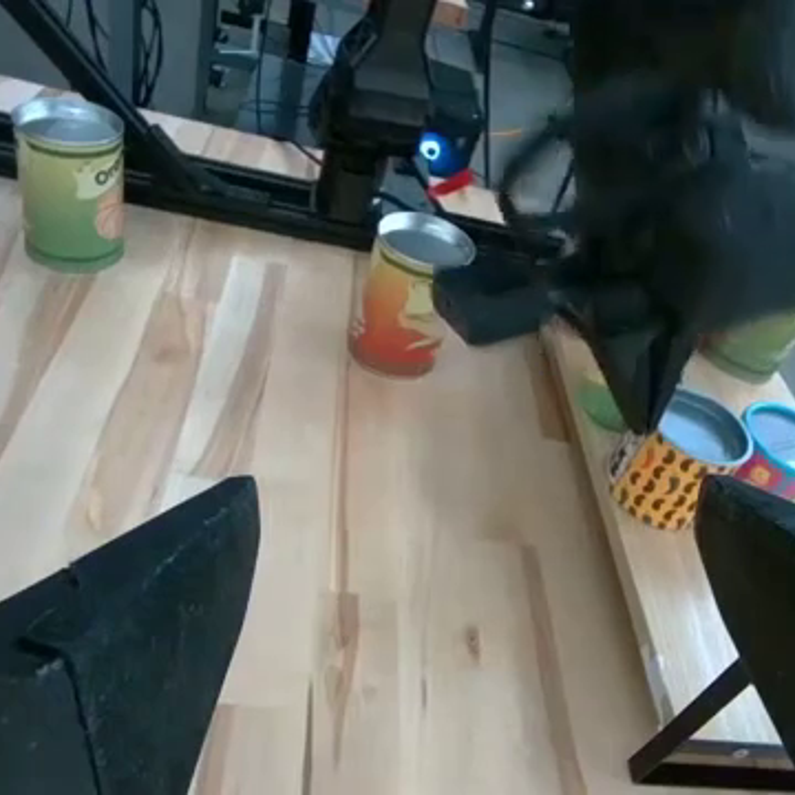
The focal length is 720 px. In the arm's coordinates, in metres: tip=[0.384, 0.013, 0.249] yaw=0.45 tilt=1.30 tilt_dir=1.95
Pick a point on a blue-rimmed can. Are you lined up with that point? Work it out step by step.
Blue-rimmed can: at (793, 467)
Spot straight below the gripper: below the picture
Error right in the picture ≈ 0.235 m
Error up in the picture ≈ 0.219 m
Picture right, in the arm's axes = (cos(yaw), sin(yaw)) = (cos(0.45), sin(0.45)) = (0.900, 0.435)
Picture up, in the arm's axes = (-sin(yaw), cos(yaw)) = (-0.435, 0.900)
Move = error right × picture right + error up × picture up = 0.235 × (0.900, 0.435) + 0.219 × (-0.435, 0.900) = (0.116, 0.299) m
Goal = tip + move = (0.384, 0.013) + (0.116, 0.299) = (0.500, 0.312) m
Length of the move = √(0.116² + 0.299²) = 0.321 m
Lined up (within 0.02 m)? 0.321 ≥ 0.02, so no
